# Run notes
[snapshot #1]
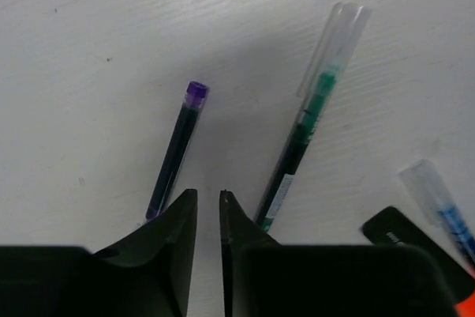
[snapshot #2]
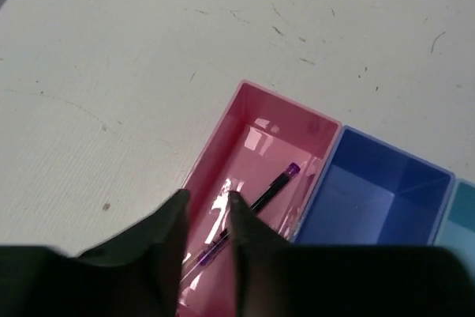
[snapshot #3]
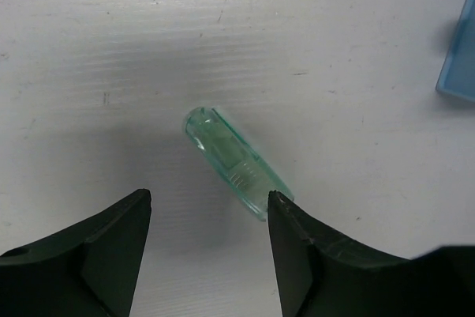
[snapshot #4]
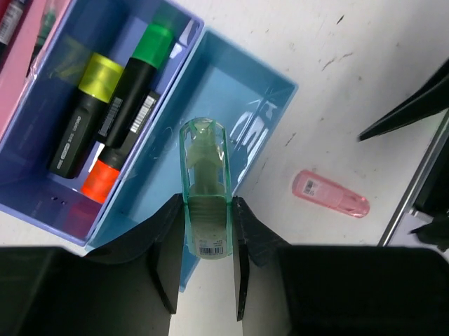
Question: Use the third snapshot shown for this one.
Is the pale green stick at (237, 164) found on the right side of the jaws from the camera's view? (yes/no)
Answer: Yes

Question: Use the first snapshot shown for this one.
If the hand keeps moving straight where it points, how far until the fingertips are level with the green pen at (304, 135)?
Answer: 3.0 centimetres

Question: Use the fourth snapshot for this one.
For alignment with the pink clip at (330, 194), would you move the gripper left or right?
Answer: Right

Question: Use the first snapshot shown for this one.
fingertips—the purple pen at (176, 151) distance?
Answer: 3.3 centimetres

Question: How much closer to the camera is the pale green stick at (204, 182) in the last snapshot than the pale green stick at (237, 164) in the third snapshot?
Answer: 4.5 centimetres

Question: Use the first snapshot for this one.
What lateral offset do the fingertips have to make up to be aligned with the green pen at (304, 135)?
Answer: 4.9 centimetres right

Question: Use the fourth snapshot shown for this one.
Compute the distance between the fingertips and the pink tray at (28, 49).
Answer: 20.3 centimetres

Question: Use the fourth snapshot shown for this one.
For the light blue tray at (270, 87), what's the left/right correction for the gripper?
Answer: 4.5 centimetres right

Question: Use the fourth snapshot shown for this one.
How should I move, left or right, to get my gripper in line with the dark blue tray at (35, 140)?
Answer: Left

